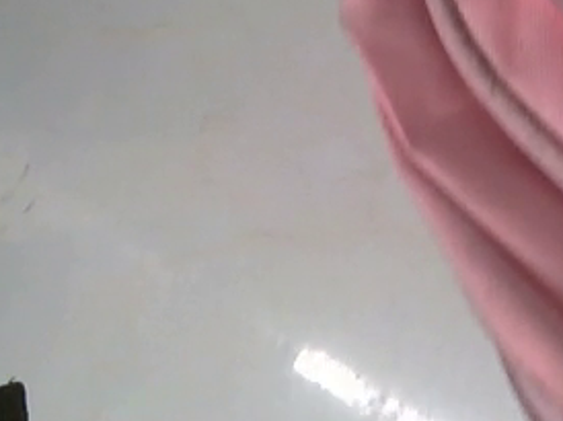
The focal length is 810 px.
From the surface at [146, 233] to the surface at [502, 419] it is 147 mm.
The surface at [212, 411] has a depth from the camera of 304 mm.
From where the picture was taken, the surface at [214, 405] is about 303 mm away.
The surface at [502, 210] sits 166 mm from the camera.
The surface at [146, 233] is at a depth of 314 mm.
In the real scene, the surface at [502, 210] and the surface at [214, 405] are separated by 170 mm, point to point.
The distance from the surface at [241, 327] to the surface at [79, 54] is 128 mm.
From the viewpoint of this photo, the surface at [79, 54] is 326 mm away.
